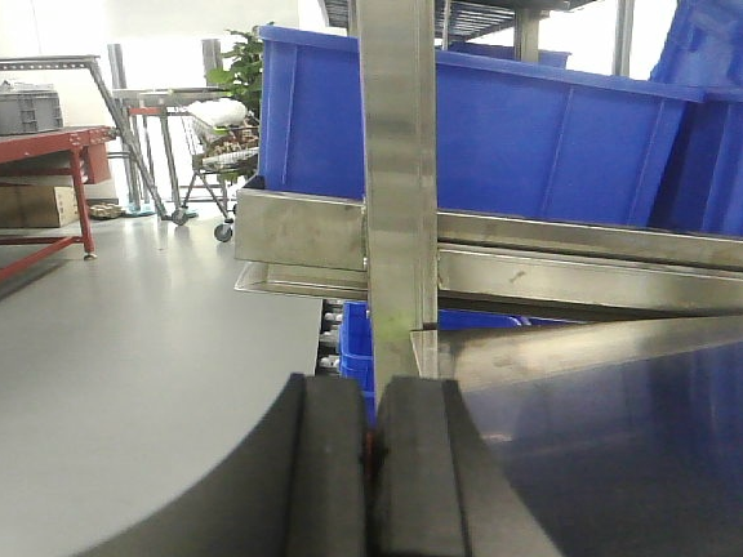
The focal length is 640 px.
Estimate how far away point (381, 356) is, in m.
0.59
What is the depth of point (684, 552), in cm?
28.9
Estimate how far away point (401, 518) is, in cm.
7.7
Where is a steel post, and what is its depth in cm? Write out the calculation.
Pixel: (400, 181)
Edges: (366, 201), (437, 197)
Span in the image = √((437 − 366)² + (201 − 197)²) = 71 px
Actual span ≈ 6.1 cm
Distance from the camera = focal length × actual span ÷ span in the image = 640 × 6.1 ÷ 71 = 55.0 cm
